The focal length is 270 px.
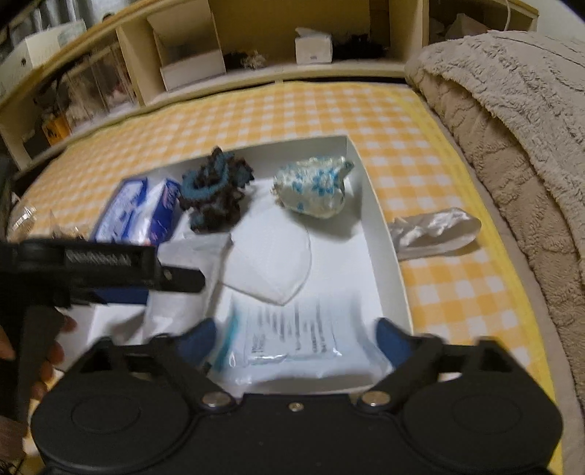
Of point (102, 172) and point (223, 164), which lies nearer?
point (223, 164)

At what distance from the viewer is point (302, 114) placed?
43.1 cm

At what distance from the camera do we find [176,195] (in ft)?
1.00

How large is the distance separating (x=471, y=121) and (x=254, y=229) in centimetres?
34.2

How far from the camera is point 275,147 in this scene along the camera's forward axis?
1.017 ft

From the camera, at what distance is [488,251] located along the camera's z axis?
24.5 centimetres

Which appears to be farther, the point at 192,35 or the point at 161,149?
the point at 192,35

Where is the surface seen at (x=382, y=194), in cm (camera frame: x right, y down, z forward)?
(9.8, -6.9, 30.6)

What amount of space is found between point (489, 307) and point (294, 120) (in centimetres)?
39.5

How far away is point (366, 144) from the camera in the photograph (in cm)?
36.4

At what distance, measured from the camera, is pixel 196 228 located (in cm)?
27.3

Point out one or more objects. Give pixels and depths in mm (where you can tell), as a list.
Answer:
- wooden shelf (255,44): 627 mm
- silvery-white pouch (434,230): 252 mm
- white mask (270,263): 254 mm
- clear printed packet (292,339)

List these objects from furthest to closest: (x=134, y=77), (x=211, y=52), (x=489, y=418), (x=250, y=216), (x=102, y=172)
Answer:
(x=211, y=52)
(x=134, y=77)
(x=102, y=172)
(x=250, y=216)
(x=489, y=418)

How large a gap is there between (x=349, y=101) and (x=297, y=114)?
10.6 centimetres

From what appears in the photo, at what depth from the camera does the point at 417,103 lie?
0.43 m

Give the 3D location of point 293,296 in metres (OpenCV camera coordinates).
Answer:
(-0.005, 0.037, 0.235)

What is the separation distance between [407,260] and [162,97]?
70.0 centimetres

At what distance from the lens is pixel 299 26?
1.940ft
